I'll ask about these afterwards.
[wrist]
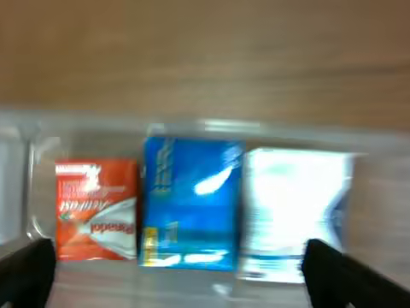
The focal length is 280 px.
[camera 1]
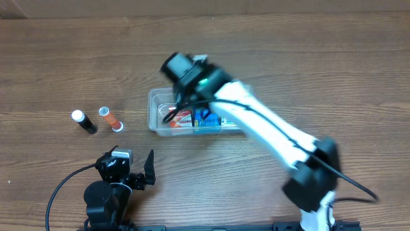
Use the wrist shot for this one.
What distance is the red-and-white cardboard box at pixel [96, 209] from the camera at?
22.4 cm.
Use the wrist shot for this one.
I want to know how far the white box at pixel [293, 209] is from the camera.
23.0 cm.
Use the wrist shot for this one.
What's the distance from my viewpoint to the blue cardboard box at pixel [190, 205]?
23.2 cm.
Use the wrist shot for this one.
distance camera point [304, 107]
27.8 cm.
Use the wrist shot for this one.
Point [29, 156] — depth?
25.5 cm.
